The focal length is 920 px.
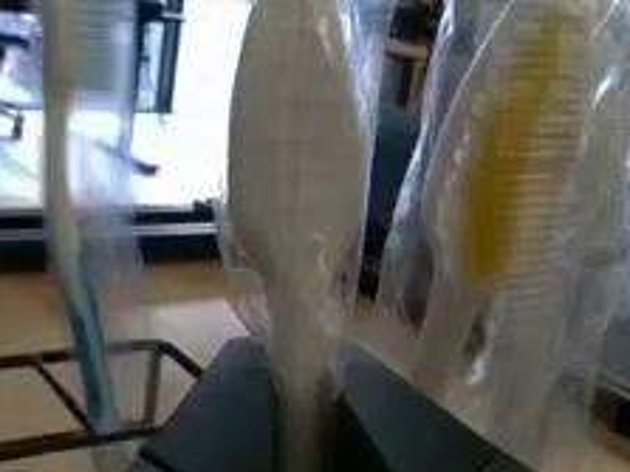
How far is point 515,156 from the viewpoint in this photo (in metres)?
0.115

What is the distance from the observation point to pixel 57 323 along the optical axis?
48.1cm

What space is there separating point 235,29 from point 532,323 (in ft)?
0.167

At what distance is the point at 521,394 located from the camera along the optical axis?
4.61 inches

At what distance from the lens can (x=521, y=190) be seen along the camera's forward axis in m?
0.115

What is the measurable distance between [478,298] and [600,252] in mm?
16

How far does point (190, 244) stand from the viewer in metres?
0.622

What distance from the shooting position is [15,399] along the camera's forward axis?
0.395 m

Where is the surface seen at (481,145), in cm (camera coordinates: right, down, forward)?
(2.0, -1.1, 11.4)

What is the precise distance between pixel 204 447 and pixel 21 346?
399 mm

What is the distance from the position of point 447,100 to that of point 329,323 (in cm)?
3.2

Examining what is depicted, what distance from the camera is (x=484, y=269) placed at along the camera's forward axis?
116 millimetres

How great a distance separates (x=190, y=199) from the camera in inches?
27.20

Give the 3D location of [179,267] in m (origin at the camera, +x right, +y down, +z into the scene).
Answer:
(-0.090, 0.020, 0.601)

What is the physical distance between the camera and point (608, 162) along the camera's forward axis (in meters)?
0.116

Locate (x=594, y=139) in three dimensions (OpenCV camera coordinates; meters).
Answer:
(0.034, -0.012, 0.116)

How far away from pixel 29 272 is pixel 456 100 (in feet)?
1.550
